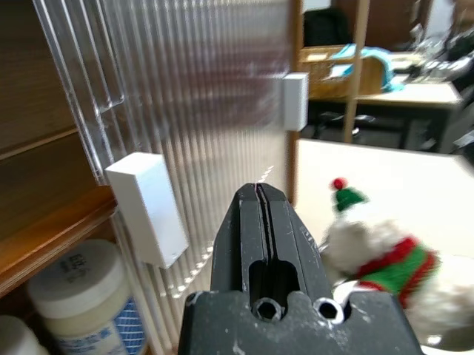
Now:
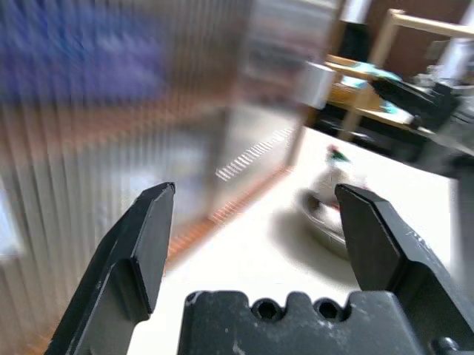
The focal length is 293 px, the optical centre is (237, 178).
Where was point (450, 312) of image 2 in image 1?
on the gripper
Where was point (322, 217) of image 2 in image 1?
hidden
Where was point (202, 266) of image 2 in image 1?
out of view
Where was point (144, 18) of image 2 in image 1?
out of view
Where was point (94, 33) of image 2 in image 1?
out of view
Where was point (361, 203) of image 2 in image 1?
on the gripper
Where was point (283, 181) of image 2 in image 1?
hidden
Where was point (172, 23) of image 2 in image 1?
out of view
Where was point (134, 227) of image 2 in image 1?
on the gripper
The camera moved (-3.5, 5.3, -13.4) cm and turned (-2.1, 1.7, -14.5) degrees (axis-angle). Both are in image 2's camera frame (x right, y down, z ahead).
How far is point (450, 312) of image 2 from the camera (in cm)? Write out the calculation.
Match in image 1: it moves with the camera, so can't triangulate
Depth by eye: about 6.1 cm
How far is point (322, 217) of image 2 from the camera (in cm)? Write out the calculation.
Match in image 1: hidden, so can't triangulate
Depth by eye: about 35.8 cm
